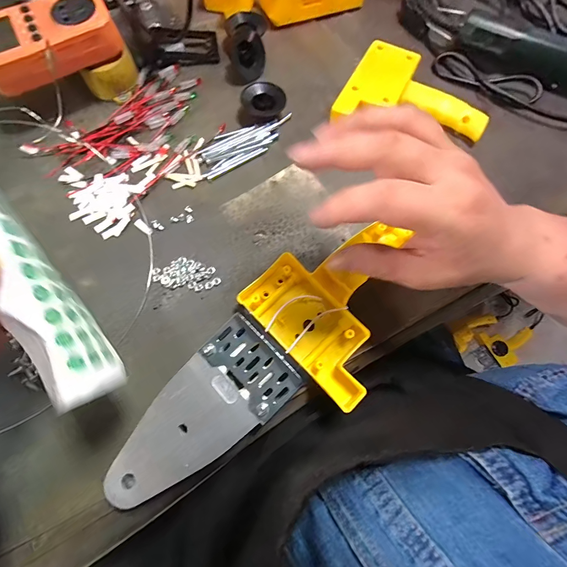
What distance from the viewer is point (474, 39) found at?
1.235 feet

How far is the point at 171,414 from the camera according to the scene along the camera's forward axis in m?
0.241

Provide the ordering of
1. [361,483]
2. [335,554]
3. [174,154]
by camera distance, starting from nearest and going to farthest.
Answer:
1. [335,554]
2. [361,483]
3. [174,154]

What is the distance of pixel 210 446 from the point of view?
0.238 m

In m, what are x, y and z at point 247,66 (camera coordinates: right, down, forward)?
(-0.042, -0.251, 0.370)

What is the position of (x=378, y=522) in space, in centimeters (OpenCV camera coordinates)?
(5.1, 12.7, 17.1)

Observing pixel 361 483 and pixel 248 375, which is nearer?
pixel 361 483

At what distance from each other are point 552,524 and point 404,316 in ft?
0.543

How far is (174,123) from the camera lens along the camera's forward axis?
351 mm

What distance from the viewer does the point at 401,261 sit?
0.193 metres

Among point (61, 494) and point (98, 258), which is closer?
point (61, 494)

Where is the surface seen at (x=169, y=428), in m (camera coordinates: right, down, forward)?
(-0.085, 0.109, 0.239)

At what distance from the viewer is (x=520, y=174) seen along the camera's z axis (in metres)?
0.356

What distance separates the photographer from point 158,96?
353 millimetres

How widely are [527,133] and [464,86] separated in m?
0.092

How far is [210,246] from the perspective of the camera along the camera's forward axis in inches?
12.08

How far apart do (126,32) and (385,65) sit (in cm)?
30.7

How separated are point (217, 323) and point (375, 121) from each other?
20.0cm

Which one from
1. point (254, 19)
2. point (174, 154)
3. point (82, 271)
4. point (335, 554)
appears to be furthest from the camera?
point (254, 19)

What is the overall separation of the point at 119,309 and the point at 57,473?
0.131 meters

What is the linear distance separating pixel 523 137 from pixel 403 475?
385 millimetres

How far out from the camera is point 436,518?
158 millimetres
